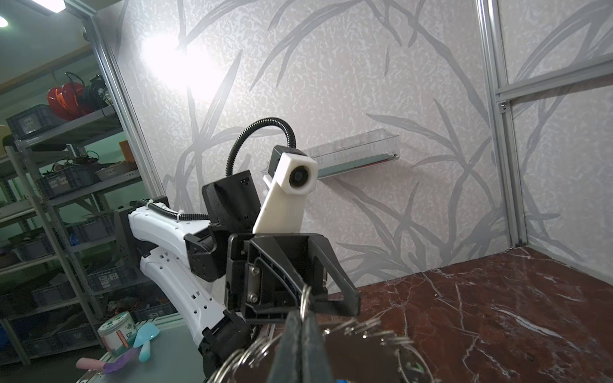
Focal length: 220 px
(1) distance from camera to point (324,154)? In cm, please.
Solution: around 63.6 cm
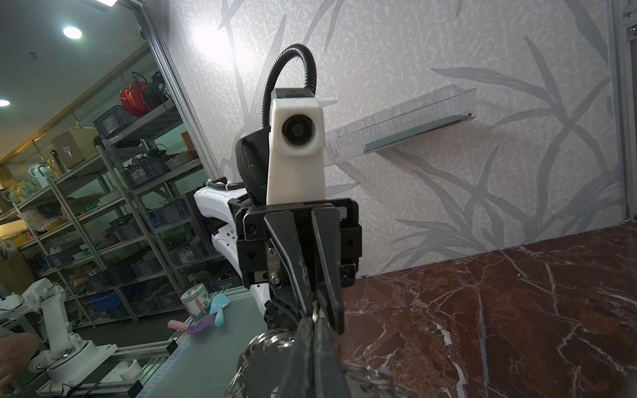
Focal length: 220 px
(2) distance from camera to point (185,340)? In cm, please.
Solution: around 71.6 cm
